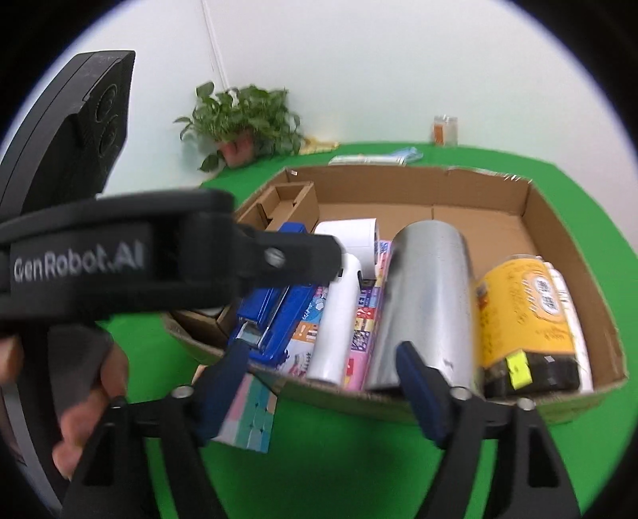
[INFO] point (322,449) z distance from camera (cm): 16
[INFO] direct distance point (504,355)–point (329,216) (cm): 35
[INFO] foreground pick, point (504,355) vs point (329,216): point (504,355)
